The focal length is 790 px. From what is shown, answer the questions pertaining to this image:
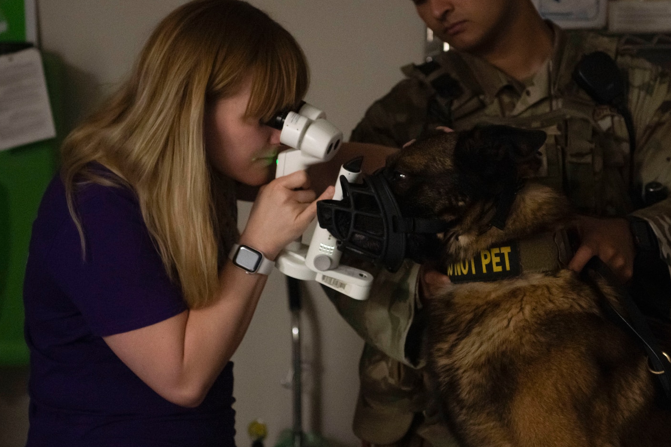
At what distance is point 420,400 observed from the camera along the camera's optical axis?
162 centimetres

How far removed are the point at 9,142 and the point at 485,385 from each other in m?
1.55

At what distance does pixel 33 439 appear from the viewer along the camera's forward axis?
121 cm

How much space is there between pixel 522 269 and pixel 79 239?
0.68 metres

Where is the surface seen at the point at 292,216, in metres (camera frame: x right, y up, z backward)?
(-0.06, 0.01, -1.19)

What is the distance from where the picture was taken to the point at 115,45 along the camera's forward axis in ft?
7.84

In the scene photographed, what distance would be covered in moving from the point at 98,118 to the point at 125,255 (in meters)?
0.27

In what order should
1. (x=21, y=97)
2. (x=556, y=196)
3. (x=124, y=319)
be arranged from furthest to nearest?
(x=21, y=97) > (x=556, y=196) > (x=124, y=319)

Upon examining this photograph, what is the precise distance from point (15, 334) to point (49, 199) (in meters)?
1.11

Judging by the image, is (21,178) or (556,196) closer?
(556,196)

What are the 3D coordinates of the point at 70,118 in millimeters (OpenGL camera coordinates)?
(-788, 314, -2398)

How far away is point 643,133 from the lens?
1.60m

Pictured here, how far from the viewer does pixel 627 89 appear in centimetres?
160

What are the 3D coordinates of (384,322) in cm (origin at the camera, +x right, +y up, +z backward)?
(9, -18, -146)

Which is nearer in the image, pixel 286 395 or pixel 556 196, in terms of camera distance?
pixel 556 196

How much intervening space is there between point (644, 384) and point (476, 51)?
822 mm

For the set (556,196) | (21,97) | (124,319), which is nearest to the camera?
(124,319)

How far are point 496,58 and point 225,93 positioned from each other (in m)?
0.75

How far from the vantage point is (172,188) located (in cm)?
118

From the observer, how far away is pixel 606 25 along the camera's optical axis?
6.82ft

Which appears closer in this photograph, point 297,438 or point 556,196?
point 556,196

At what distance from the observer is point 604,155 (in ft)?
5.19

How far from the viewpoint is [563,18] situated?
206 centimetres
